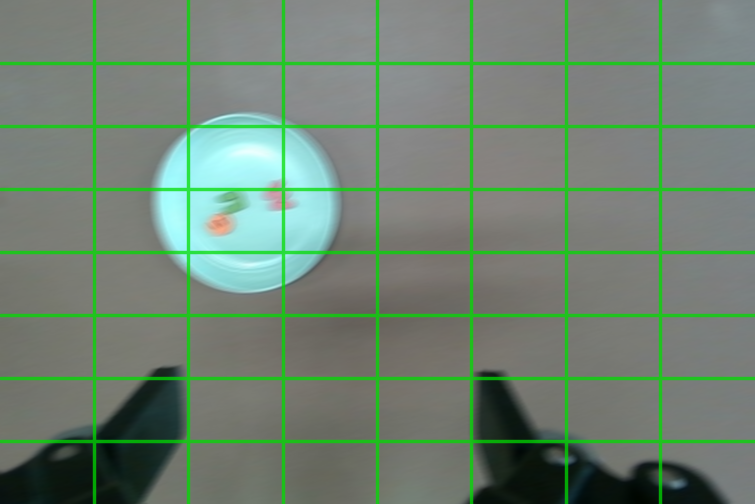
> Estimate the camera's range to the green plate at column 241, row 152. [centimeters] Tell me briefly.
It's roughly 56.0 cm from the lens.
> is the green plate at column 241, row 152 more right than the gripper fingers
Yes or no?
No.
